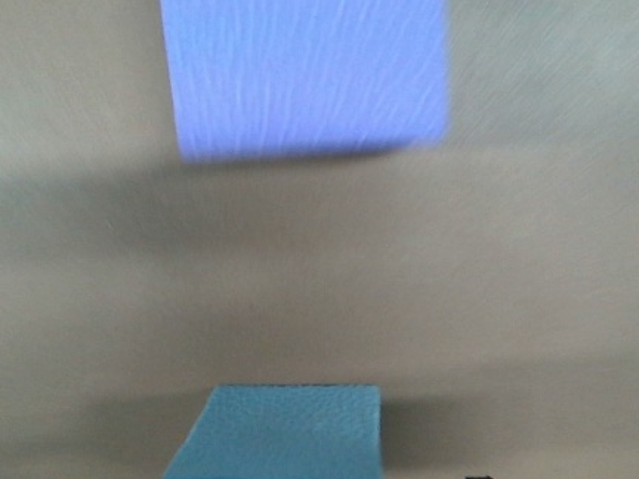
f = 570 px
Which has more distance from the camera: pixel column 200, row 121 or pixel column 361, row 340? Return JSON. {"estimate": "pixel column 361, row 340"}
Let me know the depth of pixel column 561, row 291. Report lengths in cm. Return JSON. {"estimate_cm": 18.4}
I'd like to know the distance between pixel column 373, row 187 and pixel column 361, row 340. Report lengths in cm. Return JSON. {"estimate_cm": 5.2}
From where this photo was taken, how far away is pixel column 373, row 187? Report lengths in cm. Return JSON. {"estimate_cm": 18.2}
